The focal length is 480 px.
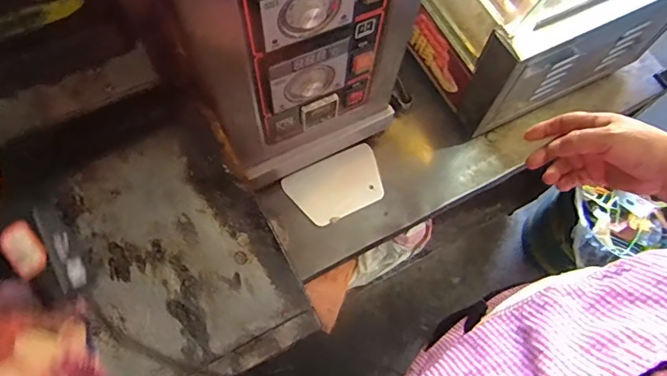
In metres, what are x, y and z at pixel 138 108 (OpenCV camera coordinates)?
(-0.203, -0.083, 0.498)

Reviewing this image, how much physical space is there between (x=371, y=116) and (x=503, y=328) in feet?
1.41

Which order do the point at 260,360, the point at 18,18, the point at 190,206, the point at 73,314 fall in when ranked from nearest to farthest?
the point at 73,314, the point at 260,360, the point at 190,206, the point at 18,18

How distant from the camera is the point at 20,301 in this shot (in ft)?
0.93

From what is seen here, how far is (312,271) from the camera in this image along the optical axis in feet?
2.23

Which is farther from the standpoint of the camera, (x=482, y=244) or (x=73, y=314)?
(x=482, y=244)

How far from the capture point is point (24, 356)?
0.27m

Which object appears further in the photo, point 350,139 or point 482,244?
point 482,244

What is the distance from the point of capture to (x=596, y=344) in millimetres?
266

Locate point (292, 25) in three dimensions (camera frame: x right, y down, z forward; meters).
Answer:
(-0.037, -0.146, 0.429)

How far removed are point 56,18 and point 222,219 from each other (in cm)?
29.1

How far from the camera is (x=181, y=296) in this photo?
1.390 feet

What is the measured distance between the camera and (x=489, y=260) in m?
1.45

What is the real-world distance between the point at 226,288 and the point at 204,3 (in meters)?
0.24

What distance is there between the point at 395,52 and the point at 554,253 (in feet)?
3.35

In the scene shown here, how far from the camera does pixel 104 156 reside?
0.48 m

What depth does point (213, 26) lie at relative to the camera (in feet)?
1.32

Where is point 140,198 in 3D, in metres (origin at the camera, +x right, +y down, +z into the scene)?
(-0.185, 0.010, 0.458)

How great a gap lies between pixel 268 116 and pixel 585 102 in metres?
0.56

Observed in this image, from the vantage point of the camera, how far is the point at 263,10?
0.40m

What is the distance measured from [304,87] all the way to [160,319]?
277mm

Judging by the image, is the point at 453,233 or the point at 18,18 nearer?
the point at 18,18

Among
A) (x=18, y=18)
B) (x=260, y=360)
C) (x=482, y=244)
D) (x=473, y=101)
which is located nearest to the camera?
(x=260, y=360)
